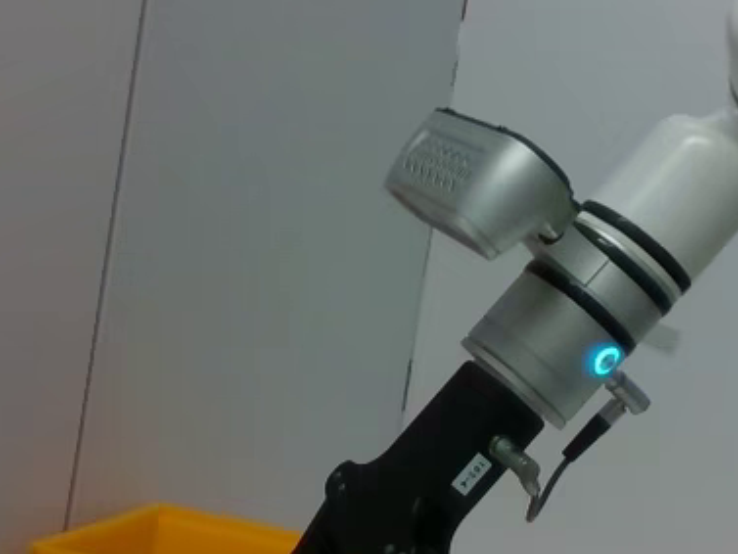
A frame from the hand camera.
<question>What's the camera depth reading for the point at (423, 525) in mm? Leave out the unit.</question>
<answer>497</answer>
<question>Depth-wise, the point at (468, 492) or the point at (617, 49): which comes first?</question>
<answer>point at (468, 492)</answer>
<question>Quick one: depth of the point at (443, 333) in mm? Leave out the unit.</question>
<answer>995</answer>
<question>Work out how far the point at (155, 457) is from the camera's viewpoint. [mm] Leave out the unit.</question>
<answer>710</answer>
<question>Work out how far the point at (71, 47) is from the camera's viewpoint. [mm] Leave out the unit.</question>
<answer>600</answer>
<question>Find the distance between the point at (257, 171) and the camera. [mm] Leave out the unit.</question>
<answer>765</answer>
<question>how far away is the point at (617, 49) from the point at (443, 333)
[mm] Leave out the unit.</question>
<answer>267</answer>
